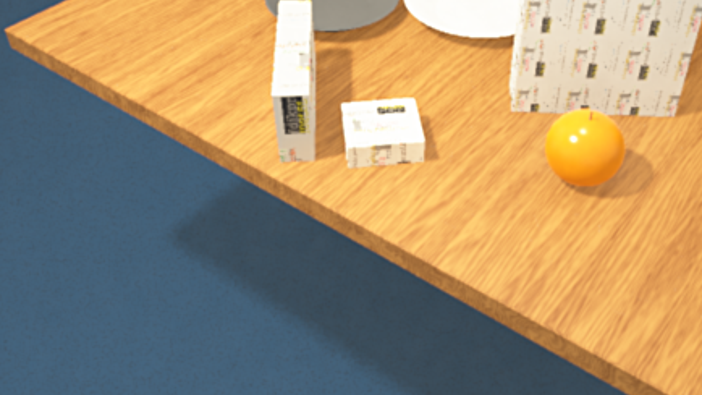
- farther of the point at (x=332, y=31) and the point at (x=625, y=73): point at (x=332, y=31)
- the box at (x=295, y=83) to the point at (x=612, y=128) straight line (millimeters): 310
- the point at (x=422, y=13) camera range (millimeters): 1001
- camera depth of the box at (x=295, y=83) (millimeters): 780
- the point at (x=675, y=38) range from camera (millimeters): 786
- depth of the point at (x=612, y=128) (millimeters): 743
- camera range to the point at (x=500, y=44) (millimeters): 971
